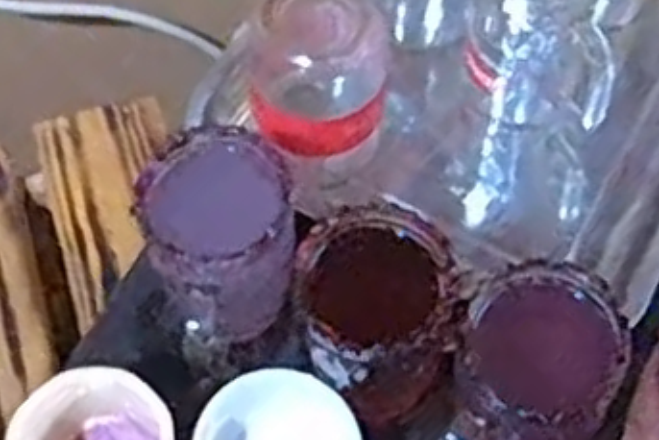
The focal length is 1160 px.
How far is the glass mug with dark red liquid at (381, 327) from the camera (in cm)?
58.9
